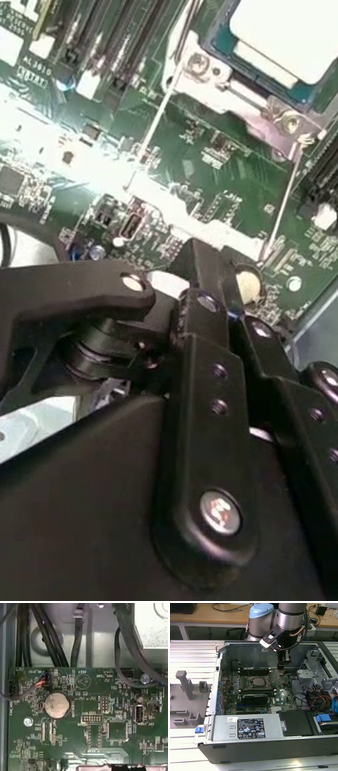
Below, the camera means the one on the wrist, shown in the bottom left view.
What's the distance from my viewpoint to pixel (165, 716) (m)? 0.245 m
please estimate depth for the round silver battery at pixel (57, 702)
Use m. 0.245 m
What's the depth to pixel (10, 604) (m)? 0.249 m
how far away is pixel (52, 631) from the camera in this shot
Use m. 0.257 m
camera to pixel (45, 693) distance pls
Use m. 0.251 m
